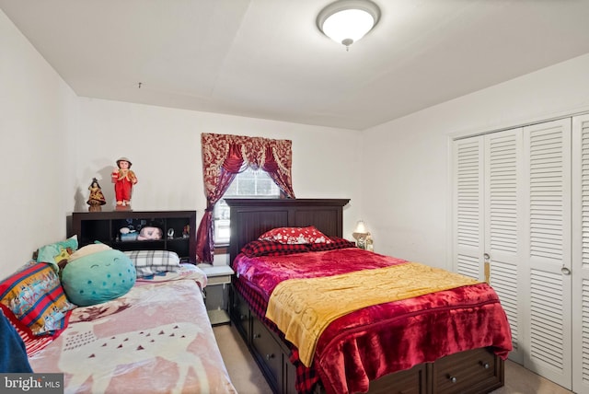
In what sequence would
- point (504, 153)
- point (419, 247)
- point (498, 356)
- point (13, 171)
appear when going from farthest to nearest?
point (419, 247), point (504, 153), point (498, 356), point (13, 171)

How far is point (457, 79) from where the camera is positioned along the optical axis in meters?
2.59

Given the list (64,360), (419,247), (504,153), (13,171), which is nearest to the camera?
(64,360)

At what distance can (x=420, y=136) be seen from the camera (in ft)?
11.5

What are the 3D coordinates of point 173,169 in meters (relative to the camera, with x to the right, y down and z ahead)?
(-1.44, -0.32, 3.35)

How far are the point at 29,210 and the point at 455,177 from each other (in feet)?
12.4

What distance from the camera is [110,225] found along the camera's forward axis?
273cm

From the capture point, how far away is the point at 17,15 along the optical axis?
1.64 metres

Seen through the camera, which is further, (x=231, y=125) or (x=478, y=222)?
(x=231, y=125)

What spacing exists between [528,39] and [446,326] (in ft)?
6.66

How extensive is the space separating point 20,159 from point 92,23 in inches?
38.3

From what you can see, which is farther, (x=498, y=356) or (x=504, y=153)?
(x=504, y=153)

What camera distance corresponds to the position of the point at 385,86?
2.77 meters

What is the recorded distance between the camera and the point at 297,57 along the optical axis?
2178mm

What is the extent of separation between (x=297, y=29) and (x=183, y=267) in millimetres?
2183

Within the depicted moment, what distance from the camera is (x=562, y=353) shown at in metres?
2.26

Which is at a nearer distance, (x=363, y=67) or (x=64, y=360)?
(x=64, y=360)

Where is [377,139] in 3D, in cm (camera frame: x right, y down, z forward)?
(124, -86, 420)

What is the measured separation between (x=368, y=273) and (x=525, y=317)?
4.83 ft

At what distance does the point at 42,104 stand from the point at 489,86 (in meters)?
3.86

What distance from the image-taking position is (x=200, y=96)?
2.98m

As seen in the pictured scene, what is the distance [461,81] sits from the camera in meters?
2.62

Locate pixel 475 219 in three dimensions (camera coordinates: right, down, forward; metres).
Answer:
(1.86, 0.23, 2.91)
